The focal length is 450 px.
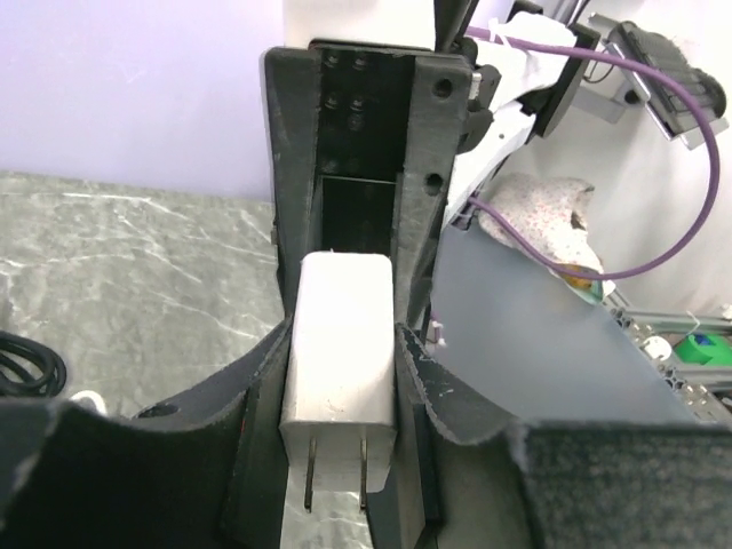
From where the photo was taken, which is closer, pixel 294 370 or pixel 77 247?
pixel 294 370

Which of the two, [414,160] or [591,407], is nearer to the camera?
[414,160]

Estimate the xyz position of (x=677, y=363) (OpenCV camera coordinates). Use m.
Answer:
(0.483, 0.132, 0.683)

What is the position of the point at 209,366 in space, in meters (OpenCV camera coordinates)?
(-0.153, 0.088, 0.442)

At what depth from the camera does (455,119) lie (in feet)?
0.524

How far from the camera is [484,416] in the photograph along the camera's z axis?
72mm

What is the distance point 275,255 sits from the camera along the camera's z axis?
601 mm

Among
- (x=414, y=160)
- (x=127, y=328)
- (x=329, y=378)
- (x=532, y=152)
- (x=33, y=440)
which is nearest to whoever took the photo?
(x=33, y=440)

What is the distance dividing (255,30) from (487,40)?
333 millimetres

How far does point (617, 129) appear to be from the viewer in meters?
0.768

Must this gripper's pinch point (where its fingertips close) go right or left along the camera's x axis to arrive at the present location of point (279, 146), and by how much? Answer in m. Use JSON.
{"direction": "left", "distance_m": 0.025}

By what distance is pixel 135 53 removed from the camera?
543 mm

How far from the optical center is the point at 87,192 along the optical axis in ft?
1.914

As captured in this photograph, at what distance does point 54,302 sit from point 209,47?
356mm

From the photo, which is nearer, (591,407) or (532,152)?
(591,407)

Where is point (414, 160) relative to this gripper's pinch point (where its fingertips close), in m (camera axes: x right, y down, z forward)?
(0.024, -0.060, 0.014)

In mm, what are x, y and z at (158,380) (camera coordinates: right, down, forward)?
(-192, 96, 414)

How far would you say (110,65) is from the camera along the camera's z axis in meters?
0.544

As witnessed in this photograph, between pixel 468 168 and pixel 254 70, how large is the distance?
1.100 ft

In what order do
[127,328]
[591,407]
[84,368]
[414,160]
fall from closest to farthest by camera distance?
[414,160], [84,368], [127,328], [591,407]

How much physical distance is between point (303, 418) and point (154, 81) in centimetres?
60.2

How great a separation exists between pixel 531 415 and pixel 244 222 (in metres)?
0.452

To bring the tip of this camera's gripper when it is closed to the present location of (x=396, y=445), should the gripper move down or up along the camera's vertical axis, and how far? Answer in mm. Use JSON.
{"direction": "down", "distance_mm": 27}

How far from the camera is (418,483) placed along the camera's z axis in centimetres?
8.1

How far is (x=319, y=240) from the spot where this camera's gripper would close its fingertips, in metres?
0.048

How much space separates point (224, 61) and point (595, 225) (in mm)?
717

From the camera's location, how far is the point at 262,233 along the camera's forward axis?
24.73 inches
